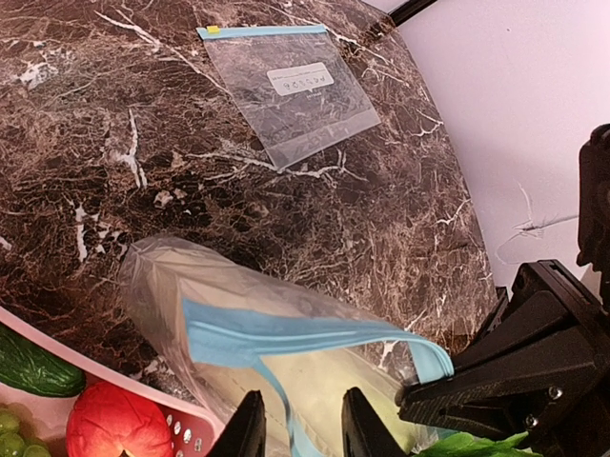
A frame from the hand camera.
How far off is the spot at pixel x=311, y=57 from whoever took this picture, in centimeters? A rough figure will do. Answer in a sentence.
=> The spot at pixel x=311, y=57 is at a depth of 40 centimeters.
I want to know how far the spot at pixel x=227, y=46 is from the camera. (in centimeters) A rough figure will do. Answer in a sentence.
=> In camera coordinates, the spot at pixel x=227, y=46 has a depth of 31 centimeters.
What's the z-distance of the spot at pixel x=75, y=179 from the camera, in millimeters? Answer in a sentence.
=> Relative to the camera, the spot at pixel x=75, y=179 sits at a depth of 198 millimeters.
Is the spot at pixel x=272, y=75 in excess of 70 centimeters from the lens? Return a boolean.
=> False
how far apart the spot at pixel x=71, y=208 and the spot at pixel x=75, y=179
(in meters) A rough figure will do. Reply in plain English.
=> Straight-line distance, the spot at pixel x=71, y=208 to the spot at pixel x=75, y=179: 0.02 meters.
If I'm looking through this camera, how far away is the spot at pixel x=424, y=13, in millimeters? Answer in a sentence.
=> Relative to the camera, the spot at pixel x=424, y=13 sits at a depth of 654 millimeters.
